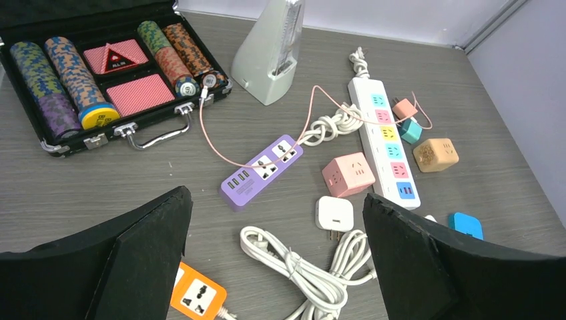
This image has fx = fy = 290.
how wide the white square adapter at column 335, row 208 is in mm? No need to be exact.
68 mm
Which object lies further away from the lens, the teal adapter at column 409, row 130 or the white square adapter at column 335, row 208?
The teal adapter
What is the depth value of the pink cube socket in mm? No need to be exact.
482 mm
